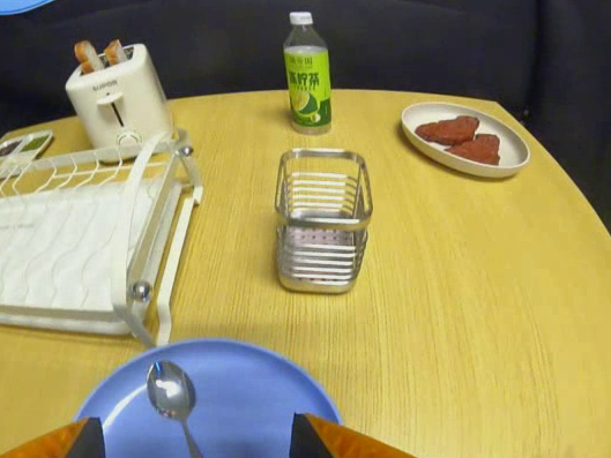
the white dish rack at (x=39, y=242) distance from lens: 36.7 centimetres.
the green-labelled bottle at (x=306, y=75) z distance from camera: 47.7 centimetres.
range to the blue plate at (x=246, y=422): 22.8 centimetres.
